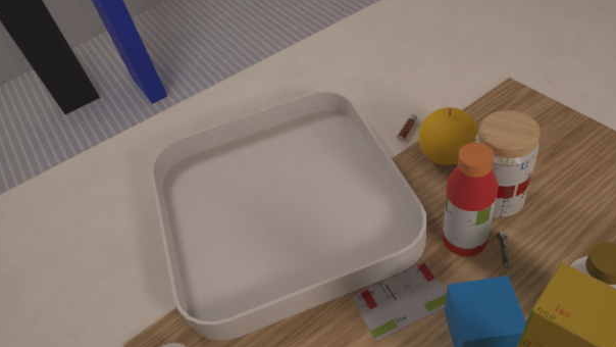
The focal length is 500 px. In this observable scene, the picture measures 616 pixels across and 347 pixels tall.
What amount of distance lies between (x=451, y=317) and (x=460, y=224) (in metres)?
0.09

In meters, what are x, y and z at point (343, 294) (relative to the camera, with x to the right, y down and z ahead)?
(0.036, 0.124, 0.502)

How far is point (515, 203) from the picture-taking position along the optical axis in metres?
0.52

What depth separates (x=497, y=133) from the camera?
18.73 inches

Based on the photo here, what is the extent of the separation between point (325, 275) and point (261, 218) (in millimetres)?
112

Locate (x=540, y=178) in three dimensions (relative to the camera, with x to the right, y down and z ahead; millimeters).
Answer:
(266, 6, 565)

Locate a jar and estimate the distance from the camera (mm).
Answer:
(511,156), 467 mm

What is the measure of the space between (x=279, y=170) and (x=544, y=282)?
32.8 cm

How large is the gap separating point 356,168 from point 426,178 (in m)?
0.09

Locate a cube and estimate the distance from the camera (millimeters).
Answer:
(483, 319), 407 millimeters

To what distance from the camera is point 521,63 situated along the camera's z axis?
28.00 inches

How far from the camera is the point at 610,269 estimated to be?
0.36 meters

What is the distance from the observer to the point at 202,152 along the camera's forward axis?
2.240 feet

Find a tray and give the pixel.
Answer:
(281, 214)

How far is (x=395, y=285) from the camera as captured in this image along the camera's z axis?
19.73 inches

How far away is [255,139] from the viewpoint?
68.4 cm

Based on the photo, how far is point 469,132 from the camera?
560 mm
